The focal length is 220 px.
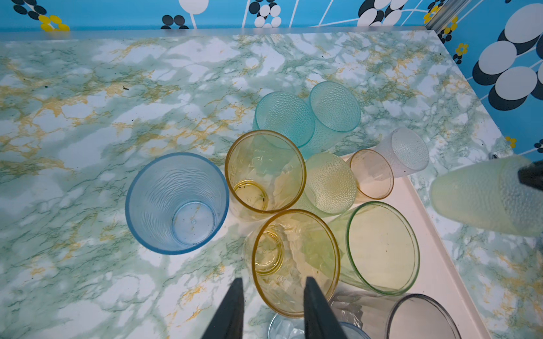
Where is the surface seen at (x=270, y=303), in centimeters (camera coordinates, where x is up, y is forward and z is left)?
(-10.2, 18.2, 0.0)

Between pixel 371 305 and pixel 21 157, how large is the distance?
461 mm

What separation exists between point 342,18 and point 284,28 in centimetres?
17.2

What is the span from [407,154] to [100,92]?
49.3cm

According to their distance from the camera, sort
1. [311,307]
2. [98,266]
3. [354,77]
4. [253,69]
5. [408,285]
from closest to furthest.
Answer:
[311,307]
[408,285]
[98,266]
[253,69]
[354,77]

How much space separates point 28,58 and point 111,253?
0.313m

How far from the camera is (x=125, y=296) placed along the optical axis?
273 mm

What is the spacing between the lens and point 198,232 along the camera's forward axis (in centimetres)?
31.3

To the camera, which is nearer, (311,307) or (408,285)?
(311,307)

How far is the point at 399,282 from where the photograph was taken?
8.58 inches

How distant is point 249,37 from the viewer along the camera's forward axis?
460 mm

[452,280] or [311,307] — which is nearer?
[311,307]

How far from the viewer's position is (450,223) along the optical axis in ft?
1.393

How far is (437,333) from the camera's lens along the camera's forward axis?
8.50 inches

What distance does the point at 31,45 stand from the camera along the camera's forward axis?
0.343 meters

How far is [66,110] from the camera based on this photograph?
0.325 metres

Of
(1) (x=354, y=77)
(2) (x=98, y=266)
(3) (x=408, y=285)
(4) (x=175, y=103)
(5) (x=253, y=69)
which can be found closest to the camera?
(3) (x=408, y=285)

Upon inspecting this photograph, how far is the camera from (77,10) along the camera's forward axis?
14.50 inches

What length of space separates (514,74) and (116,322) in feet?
3.111

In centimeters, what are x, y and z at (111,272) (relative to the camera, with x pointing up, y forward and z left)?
(-11.9, 27.7, 19.8)

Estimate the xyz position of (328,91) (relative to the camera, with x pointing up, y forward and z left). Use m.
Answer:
(0.104, 0.309, -0.082)

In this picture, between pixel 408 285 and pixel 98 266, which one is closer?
pixel 408 285

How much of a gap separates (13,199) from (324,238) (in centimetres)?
37.9
